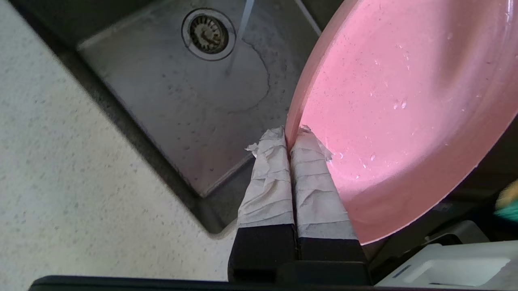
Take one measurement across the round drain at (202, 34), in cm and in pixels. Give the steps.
True span ≈ 11.7 cm
Edge pixels: (182, 34), (234, 34)
Span in pixels = 234 - 182 = 52 px
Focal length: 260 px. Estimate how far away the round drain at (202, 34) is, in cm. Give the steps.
Depth = focal length * true span / span in pixels = 260 * 11.7 / 52 = 58.5 cm
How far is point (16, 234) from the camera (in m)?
0.28
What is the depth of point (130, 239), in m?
0.31
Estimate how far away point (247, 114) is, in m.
0.60
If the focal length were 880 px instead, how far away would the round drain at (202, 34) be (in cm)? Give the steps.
Depth = focal length * true span / span in pixels = 880 * 11.7 / 52 = 198.0 cm
